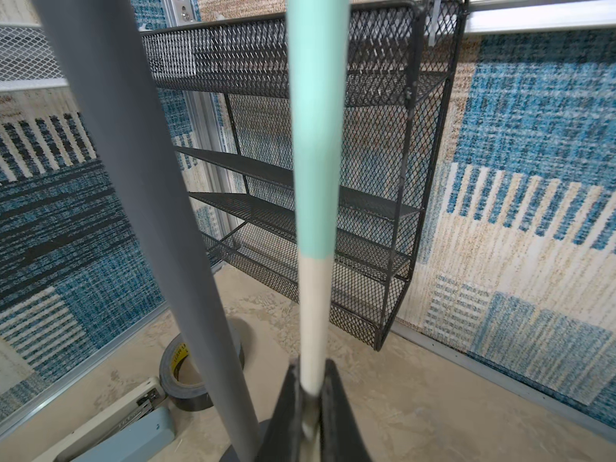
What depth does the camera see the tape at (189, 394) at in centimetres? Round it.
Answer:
32
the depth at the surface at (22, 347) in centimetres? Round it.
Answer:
38
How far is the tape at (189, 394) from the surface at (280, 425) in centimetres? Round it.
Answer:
32
